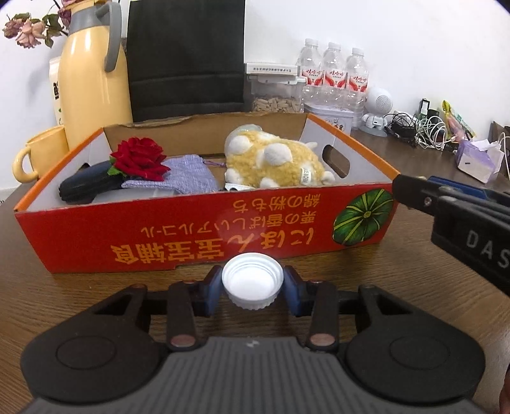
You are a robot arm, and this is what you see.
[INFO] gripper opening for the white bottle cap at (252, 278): 0.03 m
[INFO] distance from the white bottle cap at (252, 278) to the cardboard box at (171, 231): 0.06 m
